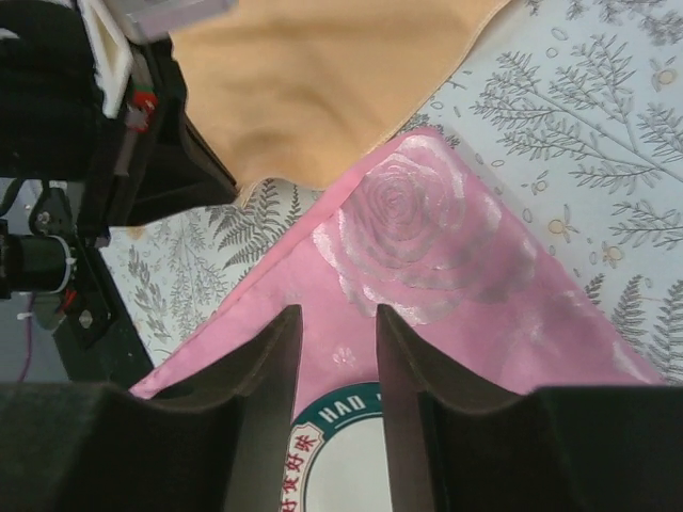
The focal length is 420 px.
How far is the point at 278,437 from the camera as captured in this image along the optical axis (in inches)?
3.34

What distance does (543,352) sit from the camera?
0.231 metres

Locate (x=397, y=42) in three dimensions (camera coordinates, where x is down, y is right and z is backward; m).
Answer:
(-0.160, 0.041, -0.304)

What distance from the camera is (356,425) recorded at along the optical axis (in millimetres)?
289

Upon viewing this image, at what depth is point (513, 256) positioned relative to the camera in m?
0.236

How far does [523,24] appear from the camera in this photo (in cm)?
26.4

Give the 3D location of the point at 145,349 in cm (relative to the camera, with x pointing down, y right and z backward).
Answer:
(8.8, -19.6, -41.6)

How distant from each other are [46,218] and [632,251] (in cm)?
59.5

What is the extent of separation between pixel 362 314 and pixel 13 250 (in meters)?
0.370

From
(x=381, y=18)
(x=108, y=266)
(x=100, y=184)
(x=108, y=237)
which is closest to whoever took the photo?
(x=100, y=184)

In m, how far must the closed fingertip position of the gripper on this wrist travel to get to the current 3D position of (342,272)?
0.157

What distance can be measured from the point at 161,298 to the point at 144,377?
0.085 m

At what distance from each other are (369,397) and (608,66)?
0.811 ft

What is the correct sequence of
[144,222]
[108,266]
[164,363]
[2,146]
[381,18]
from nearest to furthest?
[2,146]
[144,222]
[381,18]
[164,363]
[108,266]

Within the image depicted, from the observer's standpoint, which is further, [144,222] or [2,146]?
[144,222]

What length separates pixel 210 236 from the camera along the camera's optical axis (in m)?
0.382

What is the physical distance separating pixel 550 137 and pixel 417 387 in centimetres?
23.1

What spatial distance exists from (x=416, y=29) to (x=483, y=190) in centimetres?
13.9

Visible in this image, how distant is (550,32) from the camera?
25.6 cm

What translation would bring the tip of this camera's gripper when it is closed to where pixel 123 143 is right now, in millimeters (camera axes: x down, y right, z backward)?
(-69, -91, -27)

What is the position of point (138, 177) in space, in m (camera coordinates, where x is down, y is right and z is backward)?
(-0.039, -0.096, -0.197)

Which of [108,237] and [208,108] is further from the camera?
[208,108]

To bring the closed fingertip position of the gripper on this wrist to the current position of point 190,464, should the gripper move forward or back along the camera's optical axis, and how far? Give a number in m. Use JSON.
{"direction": "back", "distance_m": 0.103}

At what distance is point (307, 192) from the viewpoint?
0.334 m

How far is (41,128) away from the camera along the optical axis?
0.167m

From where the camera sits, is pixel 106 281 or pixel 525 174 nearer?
pixel 525 174

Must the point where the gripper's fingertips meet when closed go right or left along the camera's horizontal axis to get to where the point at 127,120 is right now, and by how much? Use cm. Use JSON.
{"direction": "left", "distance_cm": 8.6}
